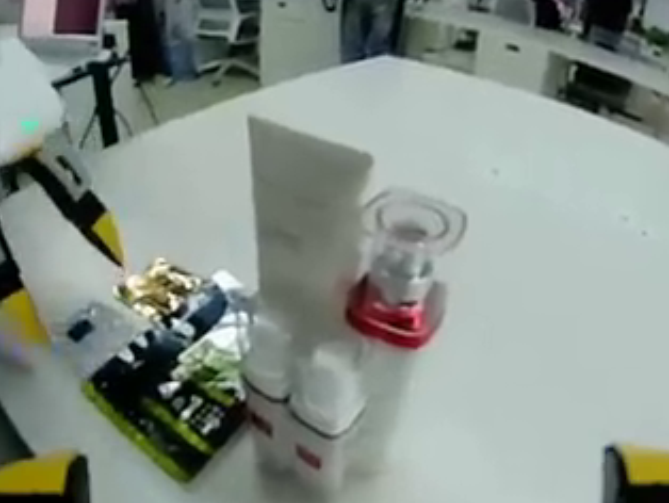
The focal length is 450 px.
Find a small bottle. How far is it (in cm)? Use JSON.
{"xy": [329, 401], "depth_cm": 17.3}
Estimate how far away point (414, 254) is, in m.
0.163
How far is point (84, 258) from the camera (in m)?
0.379
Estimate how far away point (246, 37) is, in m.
3.089
